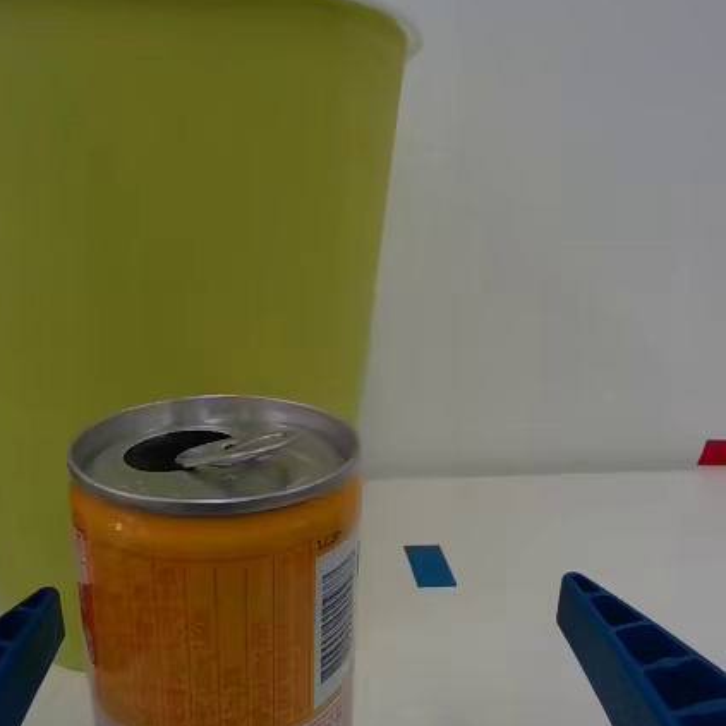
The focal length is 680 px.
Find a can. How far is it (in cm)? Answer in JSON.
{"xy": [215, 661], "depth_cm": 10.6}
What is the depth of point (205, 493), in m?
0.102
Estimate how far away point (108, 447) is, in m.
0.118
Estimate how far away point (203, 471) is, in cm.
11.0
